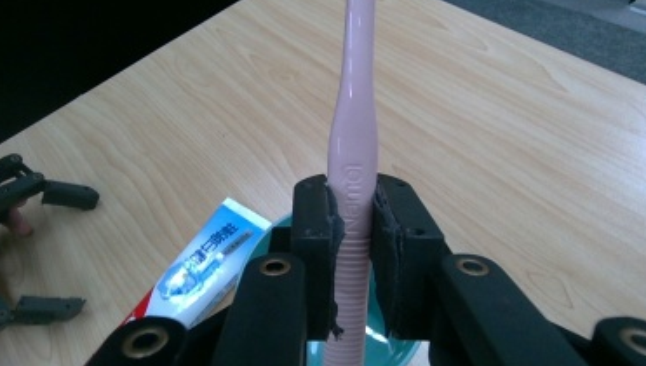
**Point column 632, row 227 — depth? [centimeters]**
26.2 centimeters.

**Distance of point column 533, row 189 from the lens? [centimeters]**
28.7 centimeters.

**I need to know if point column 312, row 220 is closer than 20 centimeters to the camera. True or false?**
True.

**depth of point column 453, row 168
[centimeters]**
30.6 centimeters.

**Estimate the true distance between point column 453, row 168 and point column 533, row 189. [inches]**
2.3 inches.

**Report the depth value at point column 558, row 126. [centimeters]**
31.4 centimeters.

